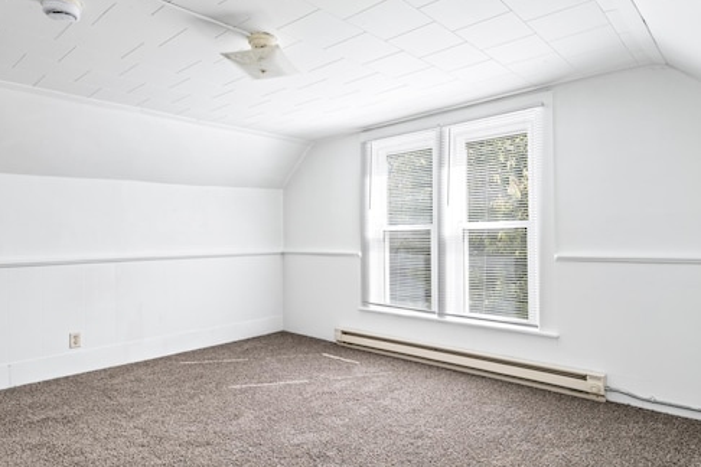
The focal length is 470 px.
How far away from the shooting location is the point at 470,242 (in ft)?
13.0

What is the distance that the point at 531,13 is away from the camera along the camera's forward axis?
7.39 ft

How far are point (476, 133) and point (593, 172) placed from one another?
104 cm

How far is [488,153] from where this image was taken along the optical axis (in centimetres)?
383

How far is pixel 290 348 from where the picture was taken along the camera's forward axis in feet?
15.8

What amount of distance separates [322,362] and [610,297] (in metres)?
2.44

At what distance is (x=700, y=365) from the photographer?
2710 millimetres

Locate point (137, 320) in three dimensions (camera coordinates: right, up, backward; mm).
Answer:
(-1979, -814, -4517)

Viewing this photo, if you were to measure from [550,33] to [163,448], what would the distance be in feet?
10.1

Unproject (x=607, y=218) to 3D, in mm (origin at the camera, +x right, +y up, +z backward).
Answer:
(1753, 103, -3100)

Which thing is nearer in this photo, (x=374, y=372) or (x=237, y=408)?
(x=237, y=408)

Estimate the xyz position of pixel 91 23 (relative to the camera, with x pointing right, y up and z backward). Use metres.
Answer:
(-1.26, 1.03, -2.36)

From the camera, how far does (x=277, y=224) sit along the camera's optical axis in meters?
5.64

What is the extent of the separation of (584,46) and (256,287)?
159 inches

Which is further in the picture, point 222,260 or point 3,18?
point 222,260

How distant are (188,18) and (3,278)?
9.15ft

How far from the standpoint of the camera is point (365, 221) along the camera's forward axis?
470cm

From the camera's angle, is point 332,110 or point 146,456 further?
point 332,110

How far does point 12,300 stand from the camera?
3836 millimetres

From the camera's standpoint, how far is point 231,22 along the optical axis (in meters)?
2.35

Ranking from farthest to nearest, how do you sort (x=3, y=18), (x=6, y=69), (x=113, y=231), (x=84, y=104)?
(x=113, y=231) → (x=84, y=104) → (x=6, y=69) → (x=3, y=18)

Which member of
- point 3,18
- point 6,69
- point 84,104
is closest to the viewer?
point 3,18

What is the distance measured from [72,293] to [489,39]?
12.6ft
